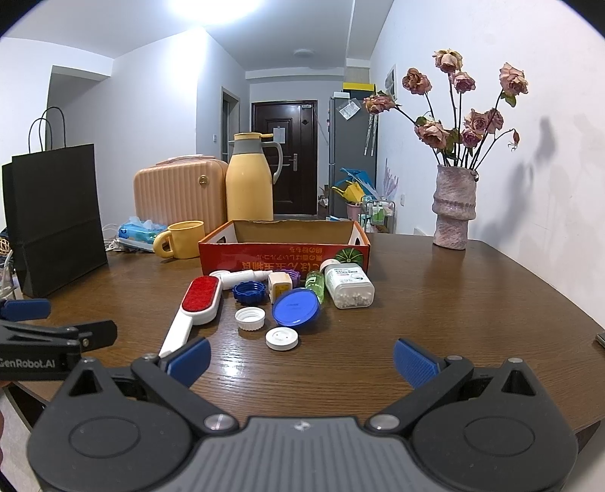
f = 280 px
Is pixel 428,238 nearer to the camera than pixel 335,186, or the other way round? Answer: Pixel 428,238.
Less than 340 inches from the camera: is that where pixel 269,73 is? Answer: Yes.
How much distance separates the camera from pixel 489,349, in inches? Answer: 12.2 inches.
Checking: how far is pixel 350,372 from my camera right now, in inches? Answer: 11.6 inches.
